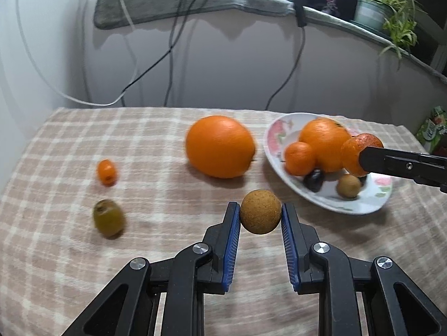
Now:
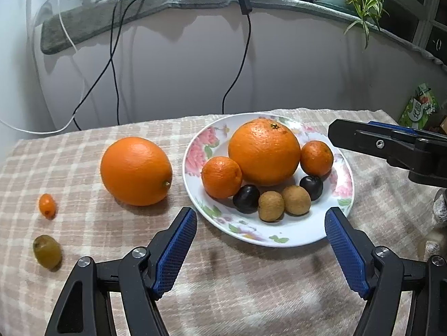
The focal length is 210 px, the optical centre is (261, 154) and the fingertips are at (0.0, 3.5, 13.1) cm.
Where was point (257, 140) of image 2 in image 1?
[328, 133]
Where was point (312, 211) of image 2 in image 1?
[360, 195]
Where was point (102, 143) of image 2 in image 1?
[168, 120]
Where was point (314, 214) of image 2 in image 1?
[361, 197]
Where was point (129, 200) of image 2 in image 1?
[212, 172]
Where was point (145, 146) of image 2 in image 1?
[237, 126]
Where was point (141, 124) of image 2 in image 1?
[203, 109]
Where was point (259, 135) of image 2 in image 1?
[329, 129]
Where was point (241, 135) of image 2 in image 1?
[314, 128]
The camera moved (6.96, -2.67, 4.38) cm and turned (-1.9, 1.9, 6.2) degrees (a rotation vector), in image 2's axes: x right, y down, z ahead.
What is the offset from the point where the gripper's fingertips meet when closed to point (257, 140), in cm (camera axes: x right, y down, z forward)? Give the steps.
Same point in image 1: (328, 133)
Lens distortion: small
Without the rotation = (328, 133) rotated by (1.9, -1.9, -6.2) degrees = (318, 119)
Shift in x = 318 - 257 = 61 px
Pixels from centre = 318 - 261 = 57 px
Depth = (focal length * move right - pixels from centre * move ahead) / shift = (210 * 6.96 - 57 * 4.38) / 61 = (1461.6 - 249.66) / 61 = 1211.94 / 61 = 19.9 cm
Right of the camera = (x - centre x) * depth / focal length = (257 - 261) * 19.9 / 210 = -0.4 cm
Down from the camera = (y - centre y) * depth / focal length = (140 - 154) * 19.9 / 210 = -1.3 cm
Offset = (right, down, depth) - fingertips = (-0.4, -1.3, 19.9) - (0.0, 3.5, 13.1) = (-0.4, -4.8, 6.8) cm
Between the fingers? no
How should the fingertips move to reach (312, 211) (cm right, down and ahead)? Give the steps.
Same point in image 1: (360, 195)
Lens distortion: too large to triangulate
Estimated depth: about 19.7 cm
Right of the camera: about 5.0 cm
Down from the camera: about 5.6 cm
Offset = (right, down, depth) - fingertips = (5.0, 5.6, 19.7) - (0.0, 3.5, 13.1) = (5.0, 2.1, 6.6) cm
Between the fingers? no
